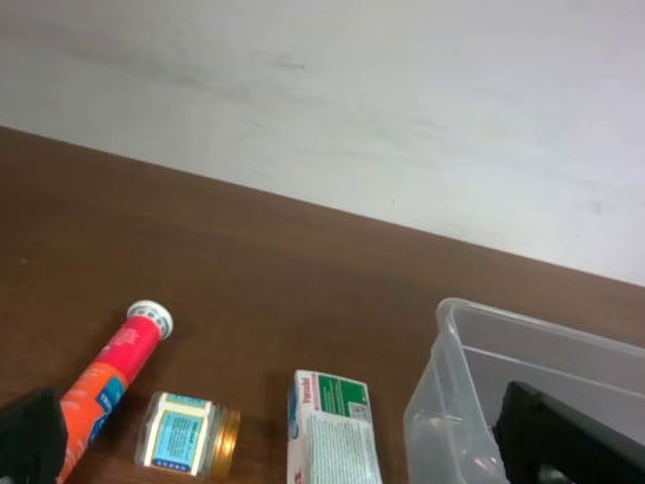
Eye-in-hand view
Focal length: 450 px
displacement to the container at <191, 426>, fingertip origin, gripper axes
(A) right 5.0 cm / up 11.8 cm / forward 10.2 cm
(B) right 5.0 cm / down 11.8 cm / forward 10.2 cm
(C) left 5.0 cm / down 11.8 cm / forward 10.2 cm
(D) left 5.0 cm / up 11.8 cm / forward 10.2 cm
(C)
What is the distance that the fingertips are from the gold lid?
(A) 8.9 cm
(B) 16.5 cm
(B)
